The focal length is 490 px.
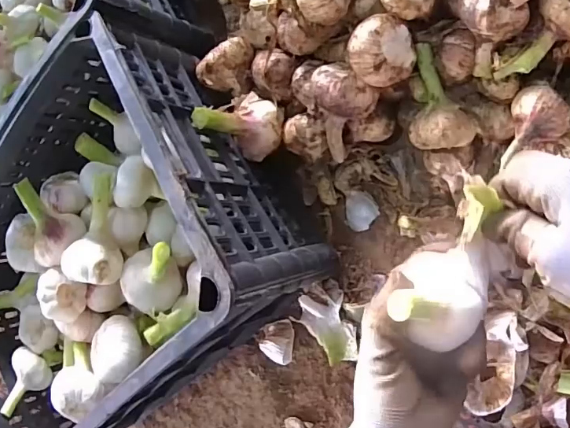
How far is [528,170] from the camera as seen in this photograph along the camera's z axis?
0.250 meters

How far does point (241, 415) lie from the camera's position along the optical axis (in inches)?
22.34

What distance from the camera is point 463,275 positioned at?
0.259 m

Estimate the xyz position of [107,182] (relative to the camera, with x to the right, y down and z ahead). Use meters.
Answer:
(-0.182, -0.034, 0.467)

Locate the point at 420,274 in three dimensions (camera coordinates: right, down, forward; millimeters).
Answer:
(77, 35, 268)

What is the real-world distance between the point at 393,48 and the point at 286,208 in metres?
0.207

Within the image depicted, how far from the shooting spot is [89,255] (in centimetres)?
43.8

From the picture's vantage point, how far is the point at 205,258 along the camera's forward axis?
12.44 inches

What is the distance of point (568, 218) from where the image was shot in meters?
0.221

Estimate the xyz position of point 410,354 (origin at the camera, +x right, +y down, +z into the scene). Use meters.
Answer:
(0.074, 0.086, 0.279)

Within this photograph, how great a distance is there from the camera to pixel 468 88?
0.390 metres

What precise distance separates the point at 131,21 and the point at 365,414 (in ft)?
1.287

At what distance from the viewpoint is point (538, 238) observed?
237 millimetres

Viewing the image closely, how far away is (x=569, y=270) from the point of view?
21.9cm
